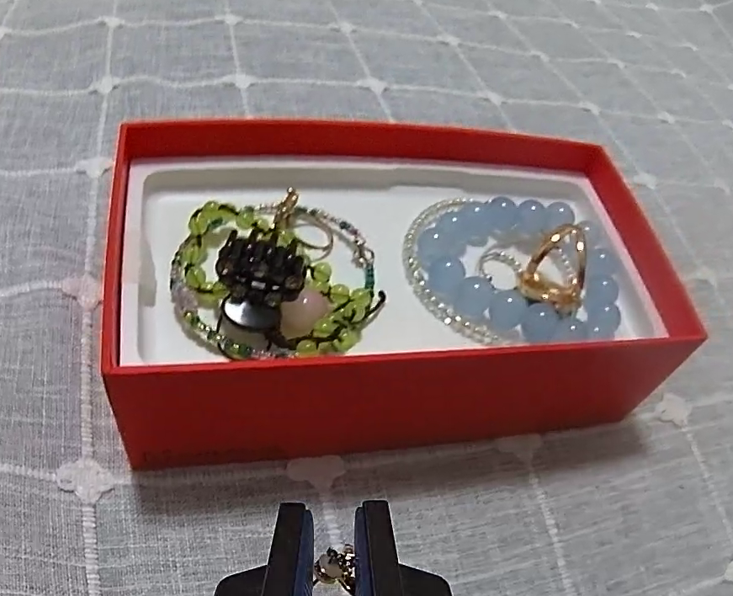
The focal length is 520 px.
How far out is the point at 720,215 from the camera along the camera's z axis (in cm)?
32.2

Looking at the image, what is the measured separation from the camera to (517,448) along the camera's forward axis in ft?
0.662

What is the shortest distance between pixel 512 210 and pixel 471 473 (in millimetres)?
90

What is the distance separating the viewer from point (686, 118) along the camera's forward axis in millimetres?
392

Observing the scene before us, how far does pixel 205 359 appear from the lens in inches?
6.26

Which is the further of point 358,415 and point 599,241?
point 599,241

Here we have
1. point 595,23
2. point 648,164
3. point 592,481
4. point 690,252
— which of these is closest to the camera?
point 592,481

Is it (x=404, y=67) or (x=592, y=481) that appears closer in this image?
(x=592, y=481)

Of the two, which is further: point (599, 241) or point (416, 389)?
point (599, 241)

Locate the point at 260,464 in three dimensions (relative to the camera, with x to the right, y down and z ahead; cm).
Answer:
(-3.2, 5.0, 18.0)

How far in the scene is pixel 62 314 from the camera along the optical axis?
7.68 inches

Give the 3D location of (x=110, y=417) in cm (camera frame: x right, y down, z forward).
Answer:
(-7.9, 3.6, 17.8)

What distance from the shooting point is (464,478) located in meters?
0.191

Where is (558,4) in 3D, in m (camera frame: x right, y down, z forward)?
(0.171, -0.263, 0.489)

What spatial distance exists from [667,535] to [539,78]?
11.68 inches

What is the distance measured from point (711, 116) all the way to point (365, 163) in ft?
1.120

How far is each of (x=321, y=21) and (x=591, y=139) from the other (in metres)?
0.182

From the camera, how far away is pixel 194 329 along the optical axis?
160mm

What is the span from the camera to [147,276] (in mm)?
166

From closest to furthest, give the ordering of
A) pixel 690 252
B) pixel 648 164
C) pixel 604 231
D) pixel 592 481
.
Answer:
1. pixel 592 481
2. pixel 604 231
3. pixel 690 252
4. pixel 648 164

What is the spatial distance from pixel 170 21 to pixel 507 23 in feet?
0.819

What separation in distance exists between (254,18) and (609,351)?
29.7 cm

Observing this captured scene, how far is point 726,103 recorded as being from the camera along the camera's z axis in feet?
1.408
